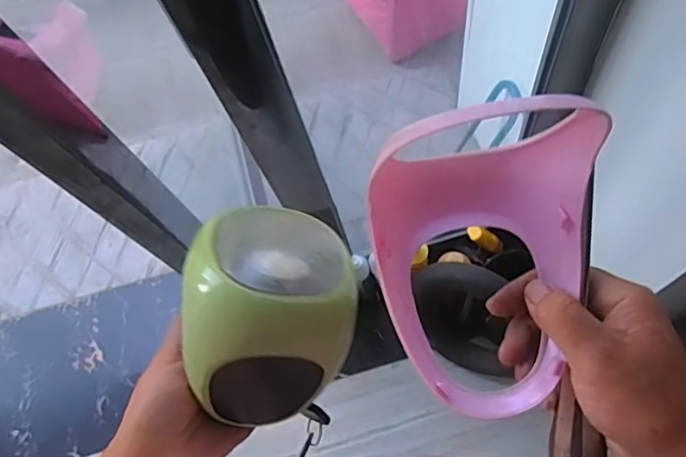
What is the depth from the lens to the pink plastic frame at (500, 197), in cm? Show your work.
Opposite edges: (492, 101), (492, 419)
Actual size across the view: about 16.0 cm
Size in pixels = 419 - 101 = 318 px
Focal length: about 570 px
Depth = focal length * actual size / size in pixels = 570 * 16.0 / 318 = 28.7 cm
